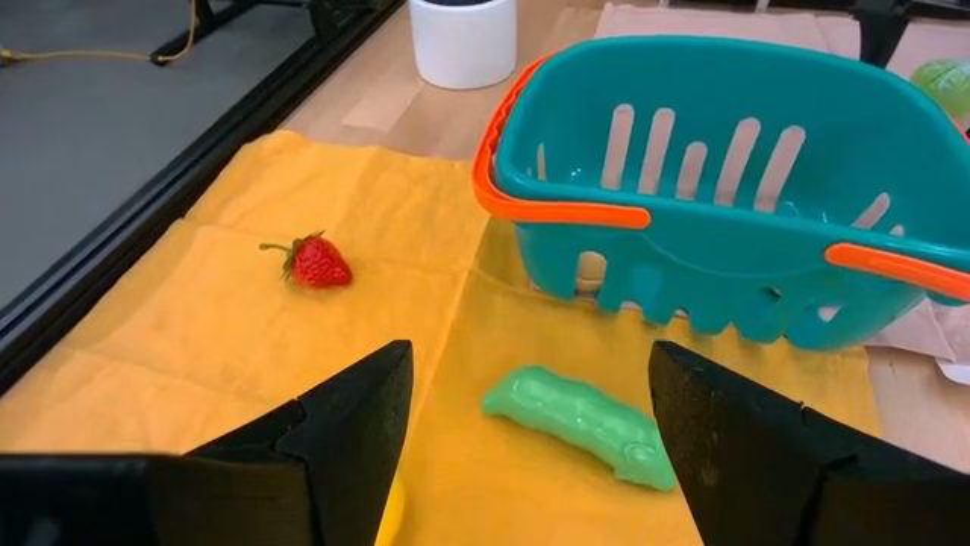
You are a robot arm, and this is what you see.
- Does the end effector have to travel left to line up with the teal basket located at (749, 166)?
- No.
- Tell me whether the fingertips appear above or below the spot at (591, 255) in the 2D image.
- Below.
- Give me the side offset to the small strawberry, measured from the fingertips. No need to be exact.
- Left 11 cm.
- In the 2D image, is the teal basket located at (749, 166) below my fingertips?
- No.
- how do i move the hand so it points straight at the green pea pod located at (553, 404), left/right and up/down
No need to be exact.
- Right 2 cm, down 7 cm.
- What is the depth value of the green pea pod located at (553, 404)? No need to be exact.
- 22 cm.
